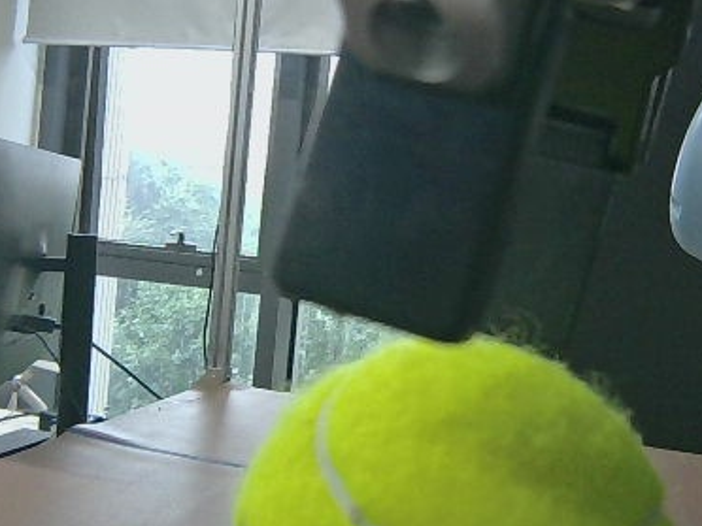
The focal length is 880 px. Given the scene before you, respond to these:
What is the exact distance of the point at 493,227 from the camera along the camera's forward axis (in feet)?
0.423

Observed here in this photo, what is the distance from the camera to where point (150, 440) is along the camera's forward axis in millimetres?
1080

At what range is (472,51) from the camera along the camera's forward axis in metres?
0.118

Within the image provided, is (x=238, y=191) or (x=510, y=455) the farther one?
(x=238, y=191)

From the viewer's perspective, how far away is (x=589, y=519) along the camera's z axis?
137 millimetres

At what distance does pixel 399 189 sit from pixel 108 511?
78.1 cm

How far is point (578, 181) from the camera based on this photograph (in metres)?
0.198

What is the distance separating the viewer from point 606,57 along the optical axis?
19.4cm

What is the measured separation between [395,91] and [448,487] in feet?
0.199

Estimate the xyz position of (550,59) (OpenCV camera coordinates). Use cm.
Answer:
(2.8, -2.9, 12.3)

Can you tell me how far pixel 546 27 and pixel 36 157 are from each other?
116.6 cm

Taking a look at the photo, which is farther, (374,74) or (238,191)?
(238,191)

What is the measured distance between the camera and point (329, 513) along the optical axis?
139 mm

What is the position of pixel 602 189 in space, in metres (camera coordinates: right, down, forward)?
(0.059, -0.017, 0.202)

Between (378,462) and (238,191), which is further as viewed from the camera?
(238,191)

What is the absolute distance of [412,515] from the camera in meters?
0.135

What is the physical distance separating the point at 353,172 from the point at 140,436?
1.019 meters

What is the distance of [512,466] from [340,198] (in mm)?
50

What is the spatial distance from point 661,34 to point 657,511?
0.103 metres

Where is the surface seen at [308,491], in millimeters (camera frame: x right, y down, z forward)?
(-7, 36, 142)

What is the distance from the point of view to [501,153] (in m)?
0.125
